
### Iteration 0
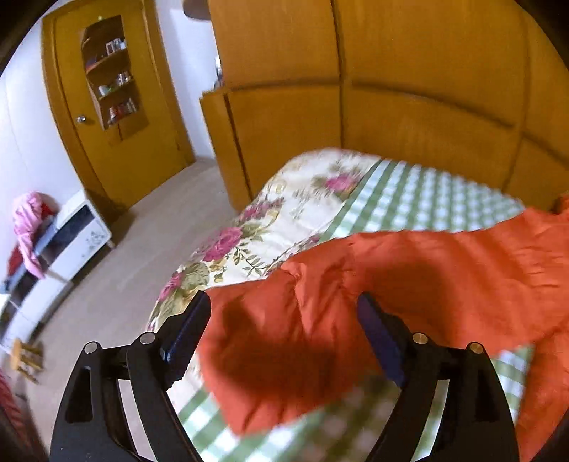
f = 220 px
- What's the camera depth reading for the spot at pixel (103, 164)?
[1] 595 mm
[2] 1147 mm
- 2

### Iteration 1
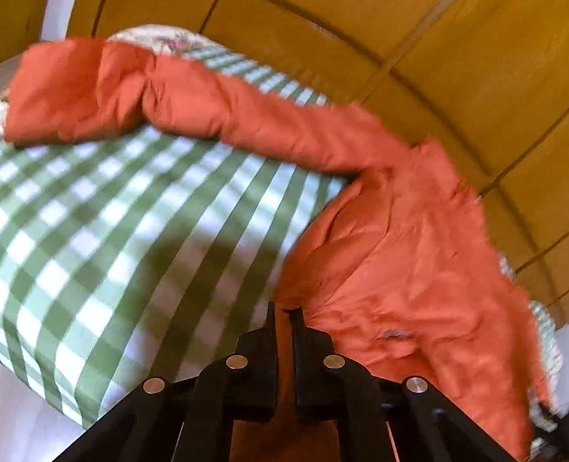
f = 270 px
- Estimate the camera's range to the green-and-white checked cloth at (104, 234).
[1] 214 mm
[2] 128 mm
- 2
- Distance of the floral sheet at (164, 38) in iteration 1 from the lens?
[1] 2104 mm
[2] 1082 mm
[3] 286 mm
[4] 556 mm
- 3
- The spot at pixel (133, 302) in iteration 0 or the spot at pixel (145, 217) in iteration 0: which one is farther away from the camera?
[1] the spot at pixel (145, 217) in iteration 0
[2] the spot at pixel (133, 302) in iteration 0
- 1
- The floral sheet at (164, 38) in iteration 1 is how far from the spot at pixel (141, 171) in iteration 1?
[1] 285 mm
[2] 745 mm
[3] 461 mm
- 1
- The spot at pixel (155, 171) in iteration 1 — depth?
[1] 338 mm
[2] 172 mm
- 2
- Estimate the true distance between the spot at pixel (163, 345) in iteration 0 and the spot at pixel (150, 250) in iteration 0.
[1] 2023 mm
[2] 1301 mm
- 2
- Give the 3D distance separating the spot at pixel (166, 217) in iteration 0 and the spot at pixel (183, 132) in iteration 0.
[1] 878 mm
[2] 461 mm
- 1
